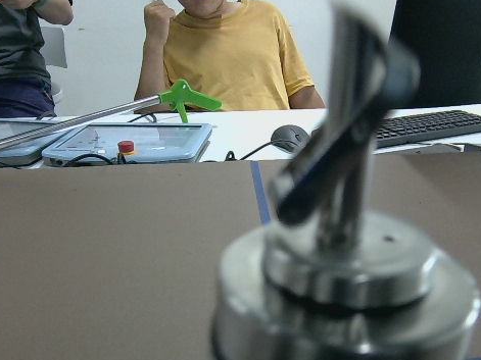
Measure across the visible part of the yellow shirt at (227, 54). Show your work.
Physical span ≈ 43.1 cm
Edge pixels: (164, 57), (298, 52)
Span in the image = √((298 - 164)² + (57 - 52)²) = 134 px
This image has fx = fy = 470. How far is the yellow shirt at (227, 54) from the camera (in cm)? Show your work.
Distance = focal length · physical span / span in the image = 470 · 43.1 / 134 = 151.2 cm
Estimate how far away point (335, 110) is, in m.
0.229
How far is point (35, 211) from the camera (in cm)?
50.2
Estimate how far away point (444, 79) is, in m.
0.748
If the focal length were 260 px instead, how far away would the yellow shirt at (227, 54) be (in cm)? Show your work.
Distance = focal length · physical span / span in the image = 260 · 43.1 / 134 = 83.6 cm
